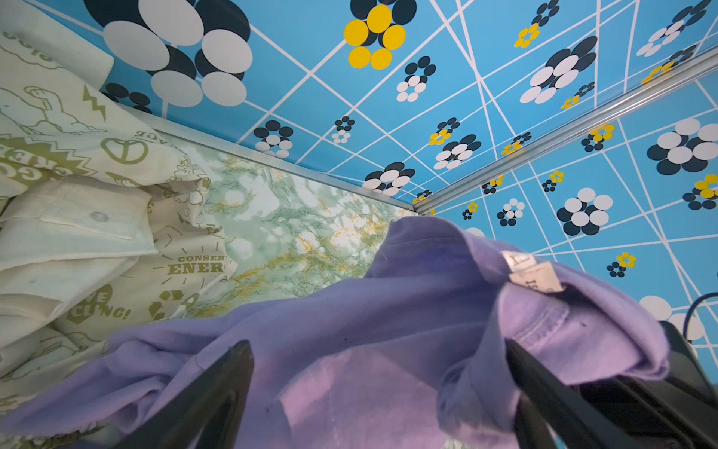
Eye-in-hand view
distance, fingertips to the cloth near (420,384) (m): 0.039
